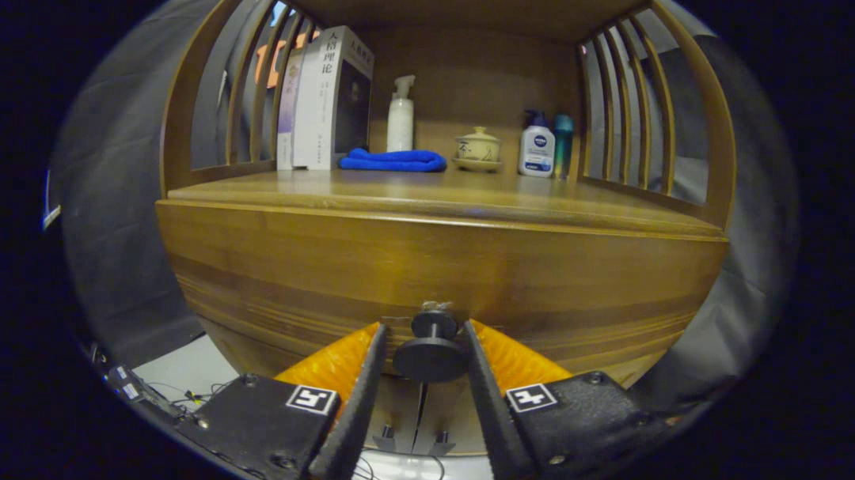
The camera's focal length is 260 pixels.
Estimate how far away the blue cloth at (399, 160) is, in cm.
34.8
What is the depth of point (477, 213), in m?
0.127
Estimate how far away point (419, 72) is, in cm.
40.4
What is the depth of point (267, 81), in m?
0.256
